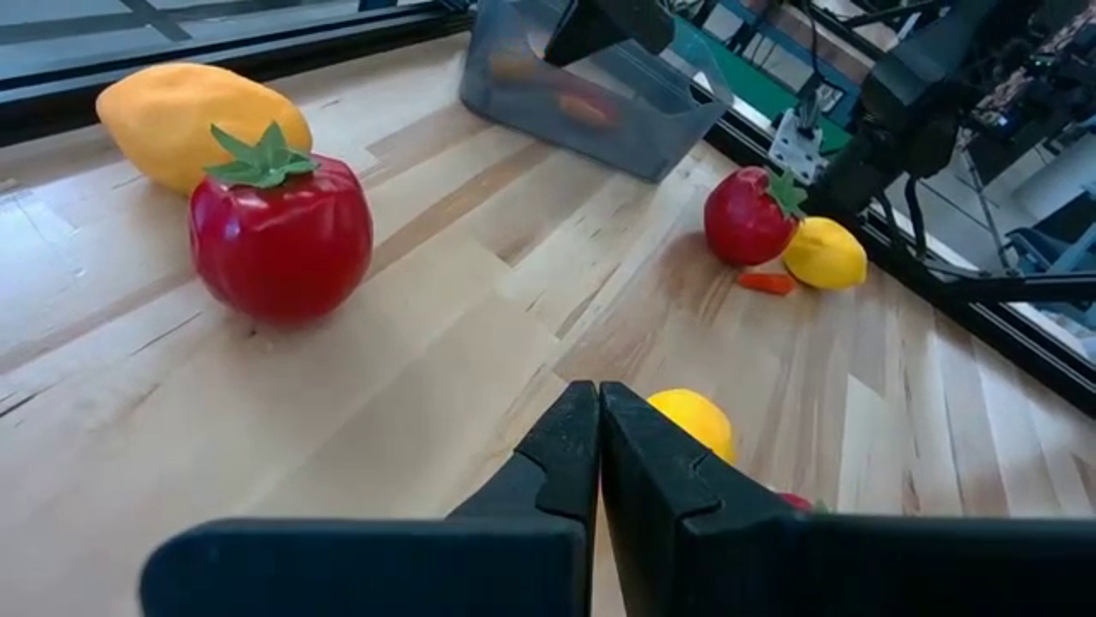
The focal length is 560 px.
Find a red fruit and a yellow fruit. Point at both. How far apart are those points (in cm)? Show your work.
Red fruit: pixel (750, 206), depth ≈ 38.3 cm
Yellow fruit: pixel (158, 110), depth ≈ 21.3 cm
Offset in the image plane ≈ 29.1 cm
Depth offset = 38.3 - 21.3 = 17.0 cm
Total distance = √(offset in the image plane² + depth offset²) = √(29.1² + 17.0²) = 33.7 cm
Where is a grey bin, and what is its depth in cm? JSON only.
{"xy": [610, 105], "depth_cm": 39.2}
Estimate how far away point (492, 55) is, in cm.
37.0
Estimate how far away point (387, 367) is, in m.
0.24
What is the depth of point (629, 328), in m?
0.32
